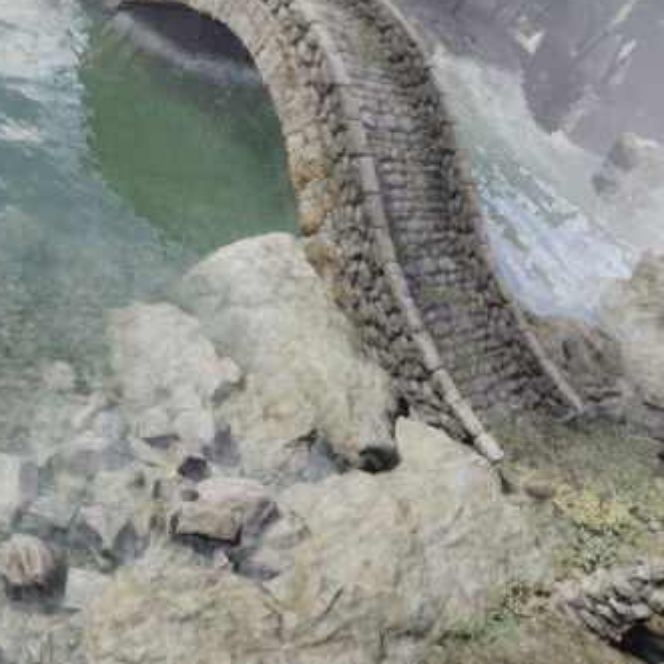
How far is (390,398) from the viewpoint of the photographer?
12.1 meters

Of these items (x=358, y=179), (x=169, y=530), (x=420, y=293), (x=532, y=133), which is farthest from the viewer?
(x=532, y=133)

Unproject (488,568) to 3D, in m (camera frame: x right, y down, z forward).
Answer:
(2.22, 3.51, 9.93)

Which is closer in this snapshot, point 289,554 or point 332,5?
point 289,554

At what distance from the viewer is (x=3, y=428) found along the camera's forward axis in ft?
26.3

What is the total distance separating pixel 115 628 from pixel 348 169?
939cm

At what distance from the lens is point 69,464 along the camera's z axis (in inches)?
314

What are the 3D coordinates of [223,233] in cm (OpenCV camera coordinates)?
(-263, -231, 1497)

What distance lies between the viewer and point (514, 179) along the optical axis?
34293 millimetres

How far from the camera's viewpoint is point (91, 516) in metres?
7.40

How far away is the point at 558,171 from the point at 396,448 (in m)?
35.1

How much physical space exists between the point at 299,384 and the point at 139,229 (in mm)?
5282

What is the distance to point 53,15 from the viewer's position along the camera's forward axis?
15.9 metres

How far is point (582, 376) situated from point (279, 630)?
12.8 m

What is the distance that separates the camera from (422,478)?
34.6 feet

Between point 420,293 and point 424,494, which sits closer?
point 424,494

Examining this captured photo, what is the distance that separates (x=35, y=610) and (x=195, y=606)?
1.72 metres

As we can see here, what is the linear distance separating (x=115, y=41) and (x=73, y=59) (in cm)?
164

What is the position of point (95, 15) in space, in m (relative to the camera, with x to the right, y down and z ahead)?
(-6.70, -8.90, 17.32)

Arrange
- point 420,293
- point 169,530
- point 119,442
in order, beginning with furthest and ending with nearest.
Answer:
point 420,293 → point 119,442 → point 169,530

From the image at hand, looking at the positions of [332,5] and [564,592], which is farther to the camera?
[332,5]

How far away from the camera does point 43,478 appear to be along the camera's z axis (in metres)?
7.71

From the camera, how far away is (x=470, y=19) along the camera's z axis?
4813 cm
